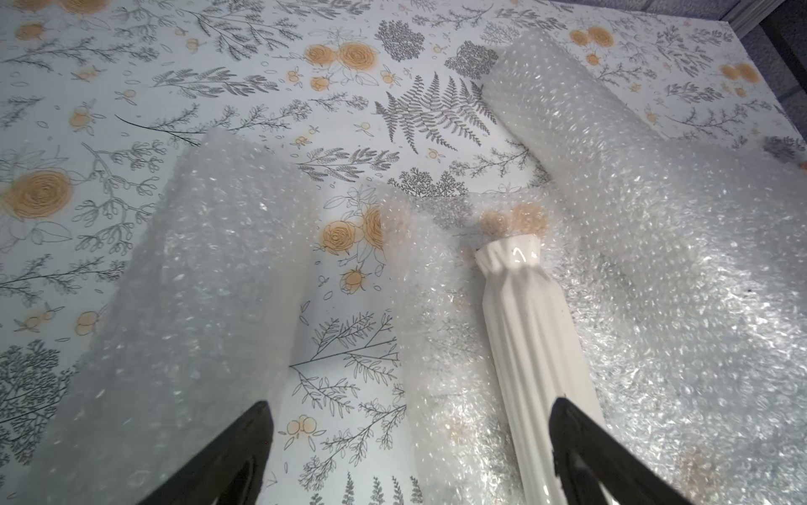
The gap from the gripper tips to the bubble wrap @ 189,354 is around 11 centimeters.
